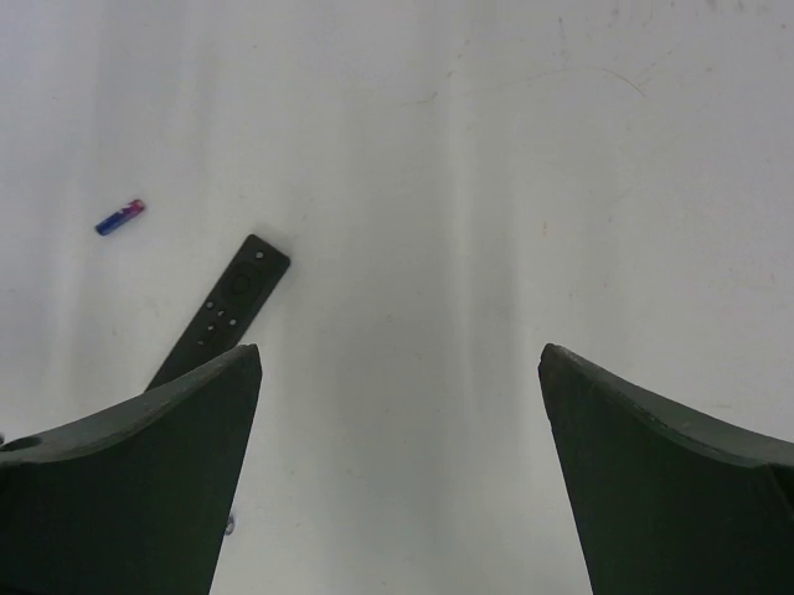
1. Lateral offset direction of the black remote control relative to the TCP: left or right?
left
2. How far does the blue battery sit to either side of the jaws in centimeters? Use signs: + is right.
-21.6
